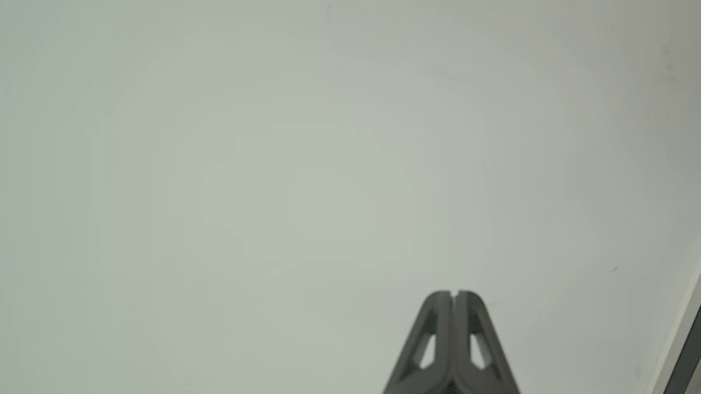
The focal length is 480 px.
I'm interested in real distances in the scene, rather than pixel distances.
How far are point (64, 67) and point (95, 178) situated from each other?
0.441ft

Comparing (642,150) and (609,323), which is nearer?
(642,150)

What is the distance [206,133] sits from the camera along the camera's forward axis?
0.656 meters

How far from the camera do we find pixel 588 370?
706mm

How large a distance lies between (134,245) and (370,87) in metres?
0.393

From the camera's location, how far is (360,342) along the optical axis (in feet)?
2.446

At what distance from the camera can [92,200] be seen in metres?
0.714

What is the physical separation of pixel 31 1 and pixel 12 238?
31.5cm

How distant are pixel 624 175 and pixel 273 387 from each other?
634 mm

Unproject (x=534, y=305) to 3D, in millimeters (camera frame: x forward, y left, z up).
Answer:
(675, -272, -159)

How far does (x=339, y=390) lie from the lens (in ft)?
2.583

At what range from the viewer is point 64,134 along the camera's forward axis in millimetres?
683

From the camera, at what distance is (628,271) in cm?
63.3

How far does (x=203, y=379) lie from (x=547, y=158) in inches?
25.09

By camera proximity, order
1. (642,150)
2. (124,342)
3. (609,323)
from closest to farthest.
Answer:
(642,150)
(609,323)
(124,342)

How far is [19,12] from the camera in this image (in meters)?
0.635

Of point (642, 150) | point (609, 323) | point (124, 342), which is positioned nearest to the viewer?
point (642, 150)

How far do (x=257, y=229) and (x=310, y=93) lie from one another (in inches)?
7.90

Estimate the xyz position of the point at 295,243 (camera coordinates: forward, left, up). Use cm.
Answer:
(69.5, 7.4, -6.5)

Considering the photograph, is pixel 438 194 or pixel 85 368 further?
pixel 85 368

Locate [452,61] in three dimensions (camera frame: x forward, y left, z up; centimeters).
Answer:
(57.4, -11.8, 15.7)

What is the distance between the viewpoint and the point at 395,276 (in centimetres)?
69.1
